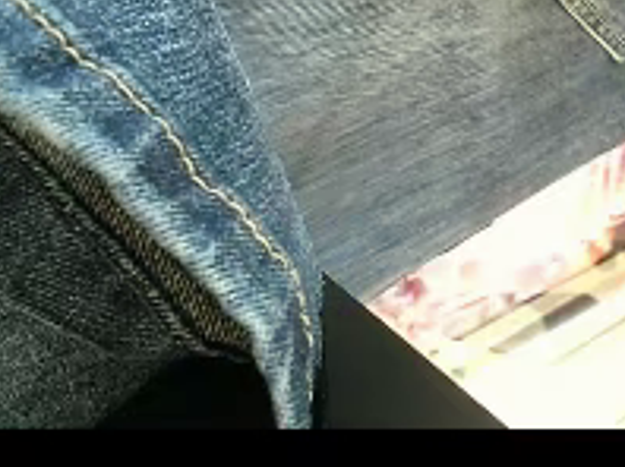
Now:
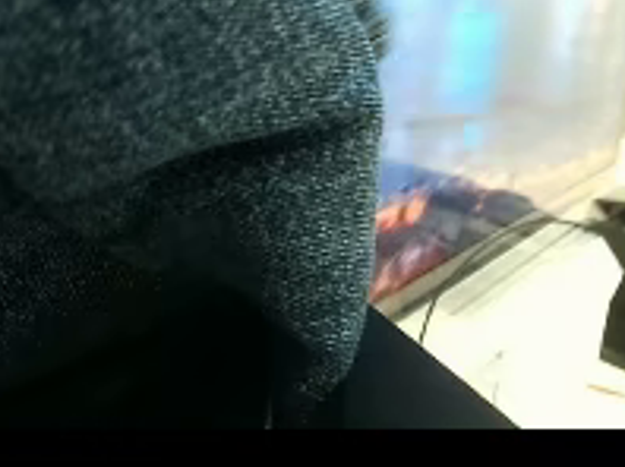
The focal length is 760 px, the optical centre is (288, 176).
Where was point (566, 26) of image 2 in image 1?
out of view
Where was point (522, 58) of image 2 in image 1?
out of view
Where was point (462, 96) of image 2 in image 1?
out of view
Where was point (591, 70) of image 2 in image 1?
out of view
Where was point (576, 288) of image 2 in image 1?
out of view
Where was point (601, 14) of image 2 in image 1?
out of view
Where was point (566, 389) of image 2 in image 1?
out of view
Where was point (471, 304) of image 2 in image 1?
out of view
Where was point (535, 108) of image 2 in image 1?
out of view
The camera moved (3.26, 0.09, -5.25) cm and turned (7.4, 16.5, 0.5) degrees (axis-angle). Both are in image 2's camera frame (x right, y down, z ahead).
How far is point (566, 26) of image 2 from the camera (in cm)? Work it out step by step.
Match in image 1: out of view, so can't triangulate
Estimated depth ≈ 70.2 cm
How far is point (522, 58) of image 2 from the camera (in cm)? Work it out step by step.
Match in image 1: out of view, so can't triangulate
Estimated depth ≈ 65.5 cm
